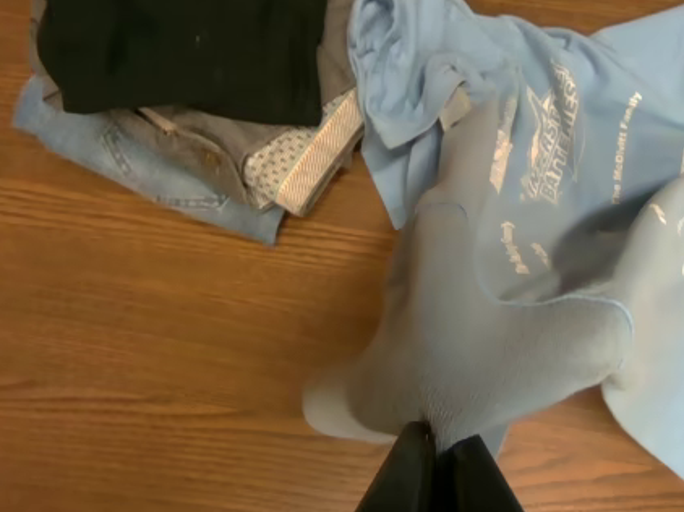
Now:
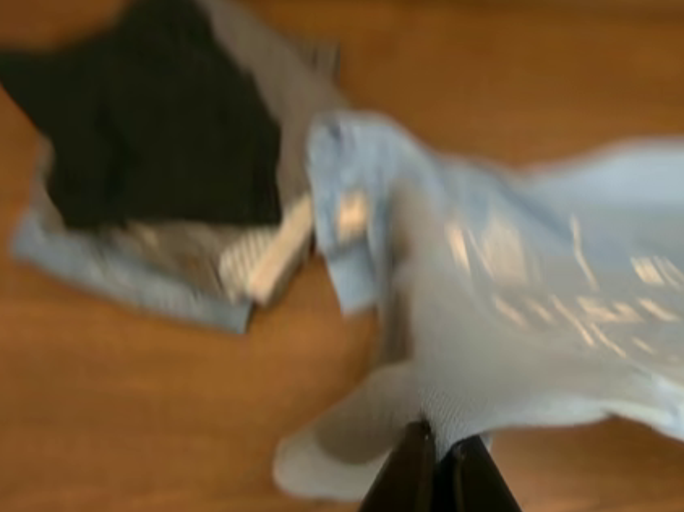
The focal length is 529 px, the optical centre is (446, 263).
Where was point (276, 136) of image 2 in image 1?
[320, 9]
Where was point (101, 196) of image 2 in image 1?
[104, 71]
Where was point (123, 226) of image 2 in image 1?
[136, 111]
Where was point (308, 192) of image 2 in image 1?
[355, 83]
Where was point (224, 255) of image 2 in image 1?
[251, 156]
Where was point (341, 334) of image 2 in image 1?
[383, 250]
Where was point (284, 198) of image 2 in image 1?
[326, 90]
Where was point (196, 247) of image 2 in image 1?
[218, 144]
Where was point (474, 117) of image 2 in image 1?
[564, 0]
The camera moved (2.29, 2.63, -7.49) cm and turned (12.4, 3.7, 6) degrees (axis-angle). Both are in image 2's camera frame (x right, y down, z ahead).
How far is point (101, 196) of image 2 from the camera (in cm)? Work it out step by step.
In image 1: (104, 71)
Lens distortion: small
With the camera's turn undone = (104, 71) rotated by (-12.4, -3.7, -6) degrees = (58, 225)
Parallax in x = 58 - 101 = -43 px
Pixels from centre = 58 - 446 = -388 px
Depth = (focal length * move right - pixels from centre * move ahead) / parallax = (529 * 2.29 - (-388) * (-7.49)) / (-43) = (1211.41 - 2906.12) / (-43) = -1694.71 / (-43) = 39.4 cm
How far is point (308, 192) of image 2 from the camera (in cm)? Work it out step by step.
In image 1: (355, 83)
Lens distortion: small
With the camera's turn undone = (355, 83) rotated by (-12.4, -3.7, -6) degrees = (312, 214)
Parallax in y = 214 - 192 = 22 px
Pixels from centre = 214 - 263 = -49 px
Depth = (focal length * move down - pixels from centre * move ahead) / parallax = (529 * 2.63 - (-49) * (-7.49)) / 22 = (1391.27 - 367.01) / 22 = 1024.26 / 22 = 46.6 cm
